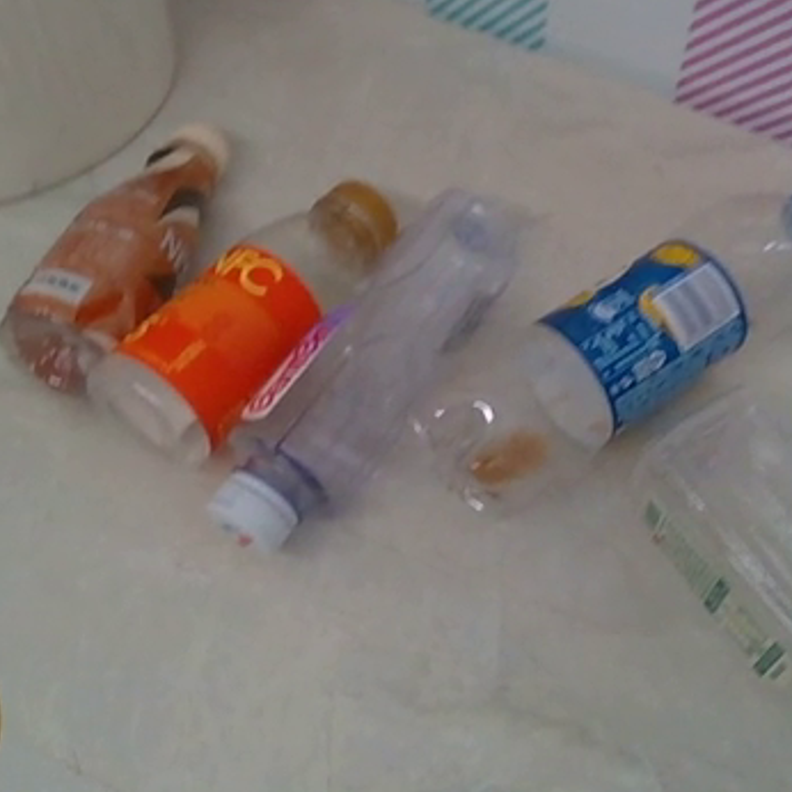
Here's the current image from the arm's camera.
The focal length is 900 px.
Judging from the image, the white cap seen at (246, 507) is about 3 cm long.
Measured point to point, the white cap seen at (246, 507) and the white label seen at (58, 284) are 13 cm apart.
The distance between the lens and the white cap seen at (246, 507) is 33 cm.
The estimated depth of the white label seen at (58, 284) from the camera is 37 cm.
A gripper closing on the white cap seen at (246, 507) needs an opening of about 2 cm.
